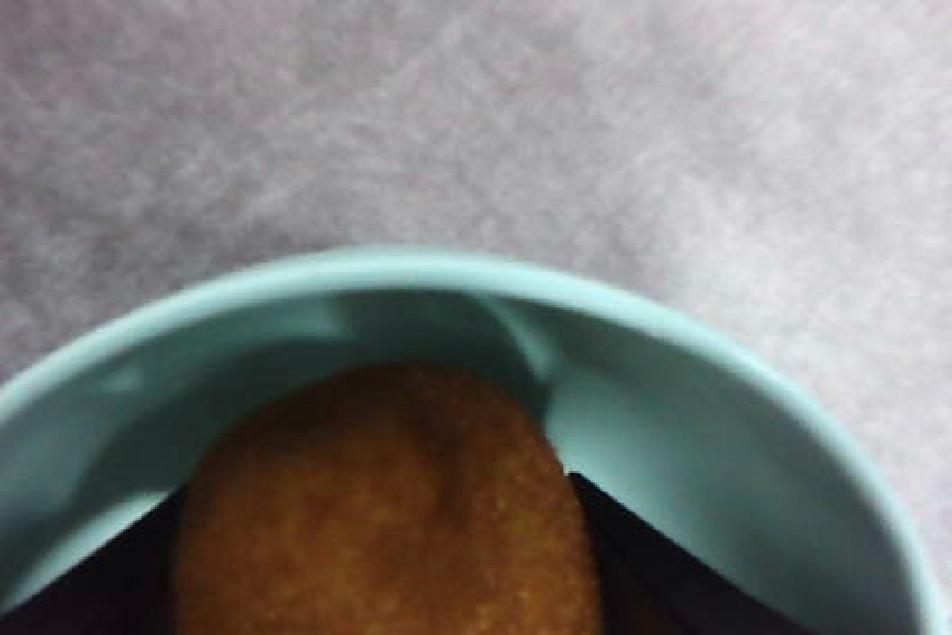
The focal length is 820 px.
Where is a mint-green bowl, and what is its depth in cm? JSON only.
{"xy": [35, 414], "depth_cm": 9.7}
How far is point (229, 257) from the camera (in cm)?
12.8
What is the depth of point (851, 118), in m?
0.126
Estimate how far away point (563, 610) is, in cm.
8.8
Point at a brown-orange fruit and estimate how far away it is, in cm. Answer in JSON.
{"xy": [392, 563], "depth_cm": 8.5}
